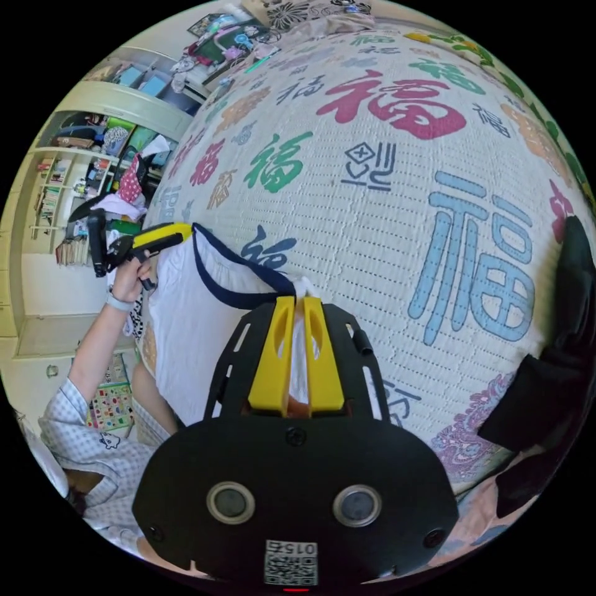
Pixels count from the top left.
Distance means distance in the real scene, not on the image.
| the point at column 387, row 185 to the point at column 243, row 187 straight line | 199mm |
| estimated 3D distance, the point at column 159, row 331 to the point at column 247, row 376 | 488mm |
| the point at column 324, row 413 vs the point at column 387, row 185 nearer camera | the point at column 324, row 413 |
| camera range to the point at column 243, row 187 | 222mm |
